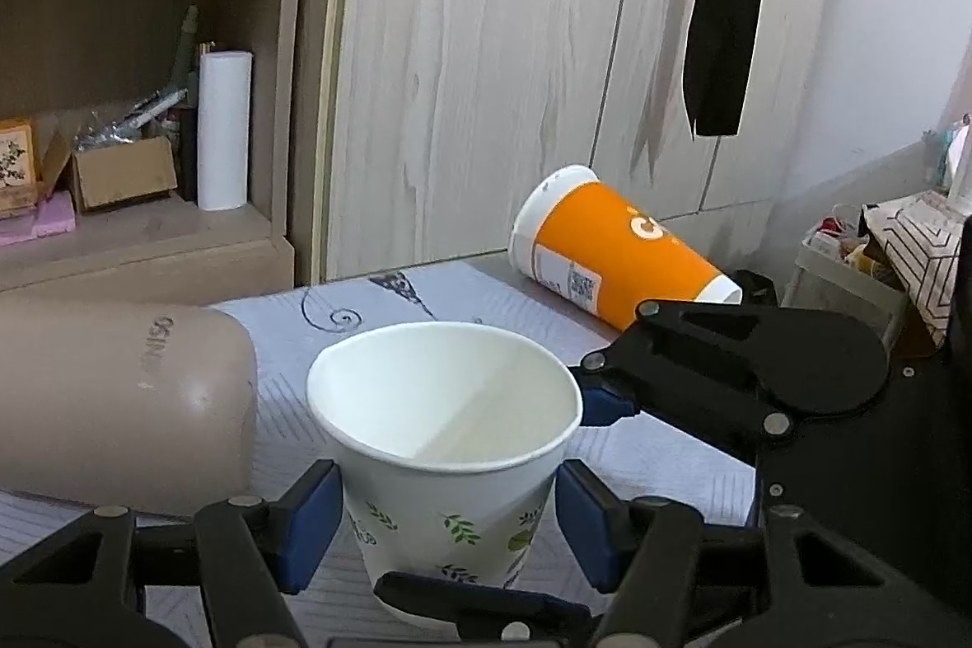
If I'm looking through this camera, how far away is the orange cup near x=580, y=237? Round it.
About 36 centimetres.
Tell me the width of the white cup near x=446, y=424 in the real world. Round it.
About 5 centimetres.
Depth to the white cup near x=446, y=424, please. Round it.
About 17 centimetres.
